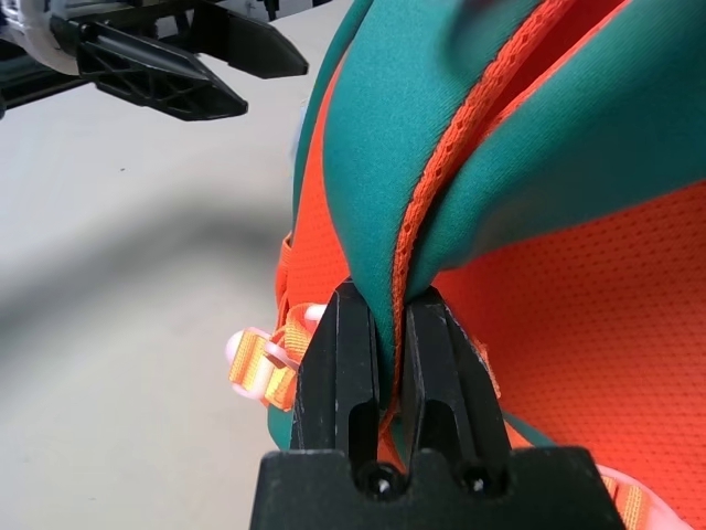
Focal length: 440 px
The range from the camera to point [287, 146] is 50.7 cm.
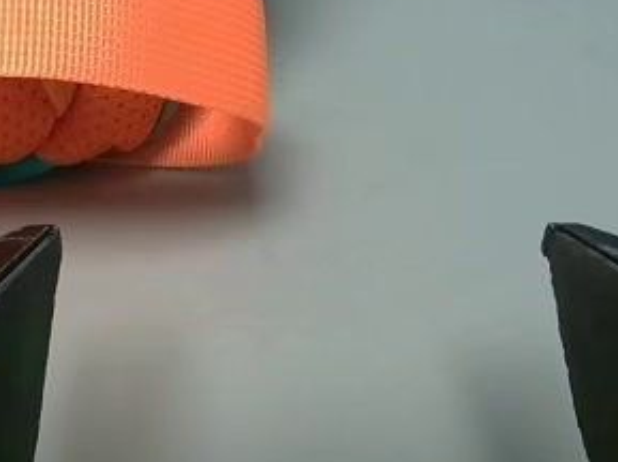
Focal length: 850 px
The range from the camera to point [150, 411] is 16.9 cm.
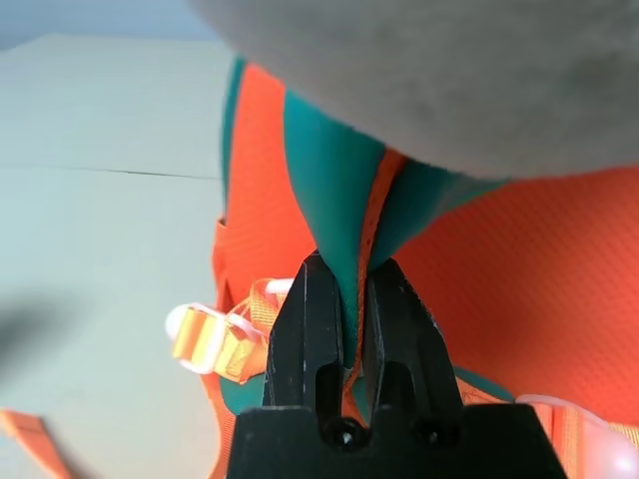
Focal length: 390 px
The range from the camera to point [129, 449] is 21.8 cm.
